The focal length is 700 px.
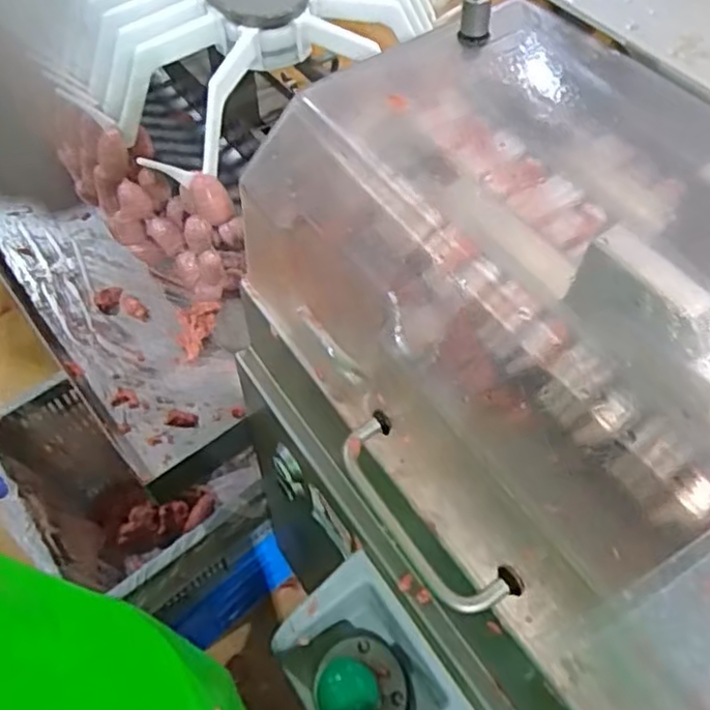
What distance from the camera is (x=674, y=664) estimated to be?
1.103ft

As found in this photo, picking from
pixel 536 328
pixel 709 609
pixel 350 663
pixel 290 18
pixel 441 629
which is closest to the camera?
pixel 709 609

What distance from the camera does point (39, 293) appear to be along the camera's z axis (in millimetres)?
981

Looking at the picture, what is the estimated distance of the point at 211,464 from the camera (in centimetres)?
84.2

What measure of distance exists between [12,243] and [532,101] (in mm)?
809

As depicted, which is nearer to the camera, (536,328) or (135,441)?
(536,328)

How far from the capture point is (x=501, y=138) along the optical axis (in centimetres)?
52.6

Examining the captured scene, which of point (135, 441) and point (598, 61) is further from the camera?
point (135, 441)

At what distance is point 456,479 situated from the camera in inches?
19.10

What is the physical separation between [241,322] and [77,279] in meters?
0.259

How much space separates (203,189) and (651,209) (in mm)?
418

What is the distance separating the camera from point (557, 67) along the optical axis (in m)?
0.491

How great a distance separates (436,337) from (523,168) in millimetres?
150

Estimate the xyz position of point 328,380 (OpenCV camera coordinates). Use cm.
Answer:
(-2.1, 1.8, 54.5)

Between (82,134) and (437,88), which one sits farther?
(82,134)

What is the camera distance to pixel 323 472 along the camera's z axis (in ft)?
2.085

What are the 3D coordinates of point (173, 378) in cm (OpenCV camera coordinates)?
(-24.3, 2.8, 93.3)

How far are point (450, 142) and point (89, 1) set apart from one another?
0.476 metres

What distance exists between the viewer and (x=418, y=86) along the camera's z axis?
505mm

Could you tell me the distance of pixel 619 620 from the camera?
34.9 centimetres

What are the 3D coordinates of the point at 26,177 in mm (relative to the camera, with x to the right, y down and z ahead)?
(-749, -404, 1519)

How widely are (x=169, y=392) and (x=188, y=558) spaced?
0.245 meters

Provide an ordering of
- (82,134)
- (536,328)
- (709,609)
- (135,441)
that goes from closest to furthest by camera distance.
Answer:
(709,609) < (536,328) < (82,134) < (135,441)
